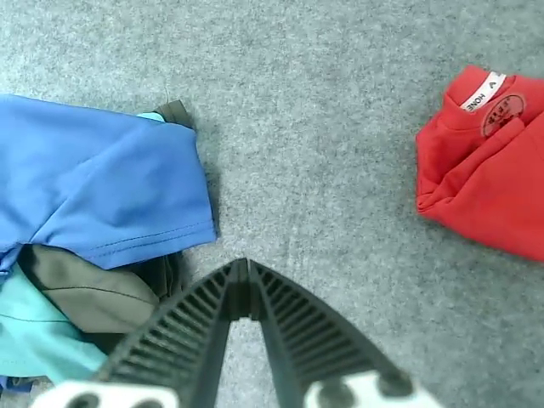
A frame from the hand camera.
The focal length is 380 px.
the teal garment at pixel column 34, row 341 camera depth	24.5 cm
the blue shirt at pixel column 94, row 182 camera distance	26.3 cm
closest to lens, the point at column 215, row 64 or the point at column 448, row 203	the point at column 448, row 203
